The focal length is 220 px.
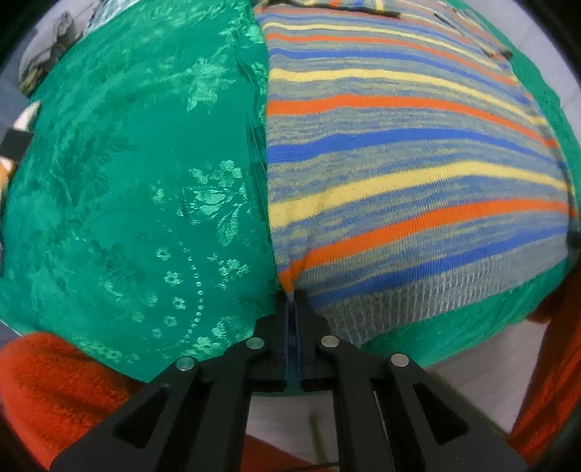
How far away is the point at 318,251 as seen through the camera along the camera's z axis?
110 millimetres

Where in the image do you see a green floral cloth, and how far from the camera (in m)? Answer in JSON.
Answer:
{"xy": [127, 181], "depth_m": 0.118}

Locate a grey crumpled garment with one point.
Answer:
(47, 54)

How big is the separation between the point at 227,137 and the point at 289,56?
0.288ft

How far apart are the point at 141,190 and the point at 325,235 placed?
0.374 ft

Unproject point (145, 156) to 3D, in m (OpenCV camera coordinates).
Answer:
(-0.095, -0.056, 0.120)

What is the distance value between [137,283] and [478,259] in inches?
7.90

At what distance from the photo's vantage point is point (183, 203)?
0.367ft

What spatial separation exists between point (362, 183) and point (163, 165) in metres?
0.118

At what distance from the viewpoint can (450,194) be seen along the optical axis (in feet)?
0.342

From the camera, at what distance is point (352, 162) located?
114 millimetres

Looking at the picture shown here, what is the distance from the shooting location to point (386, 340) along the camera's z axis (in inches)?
4.28

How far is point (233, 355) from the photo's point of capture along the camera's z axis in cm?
6.8

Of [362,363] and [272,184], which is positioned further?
[272,184]

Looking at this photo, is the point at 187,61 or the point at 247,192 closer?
the point at 247,192

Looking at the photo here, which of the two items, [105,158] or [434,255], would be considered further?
[105,158]

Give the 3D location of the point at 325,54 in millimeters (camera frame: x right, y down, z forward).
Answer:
(29, -145, 128)

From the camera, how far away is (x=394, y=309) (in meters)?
0.106

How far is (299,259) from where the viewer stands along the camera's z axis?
4.32 inches
